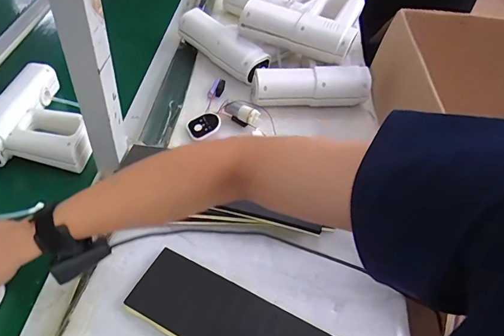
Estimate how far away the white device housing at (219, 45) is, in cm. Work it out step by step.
Edge pixels: (188, 11), (265, 67)
Physical span ≈ 19.4 cm
Span in the image = √((265 − 188)² + (67 − 11)²) = 95 px
Focal length ≈ 380 px
Depth = focal length × physical span ÷ span in the image = 380 × 19.4 ÷ 95 = 77.6 cm
